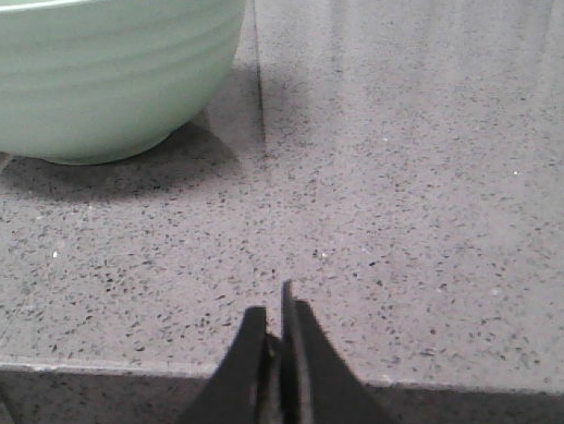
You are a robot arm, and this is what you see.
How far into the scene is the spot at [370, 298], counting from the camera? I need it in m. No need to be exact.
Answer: Approx. 0.20 metres.
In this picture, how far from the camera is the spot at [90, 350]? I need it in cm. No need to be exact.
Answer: Approx. 19 centimetres.
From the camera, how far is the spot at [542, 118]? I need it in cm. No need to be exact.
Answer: Approx. 31 centimetres.
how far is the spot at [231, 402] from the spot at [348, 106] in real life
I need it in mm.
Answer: Approx. 285 millimetres.
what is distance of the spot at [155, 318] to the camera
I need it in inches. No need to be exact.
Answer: Approx. 8 inches.
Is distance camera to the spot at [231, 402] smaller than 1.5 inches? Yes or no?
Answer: No.
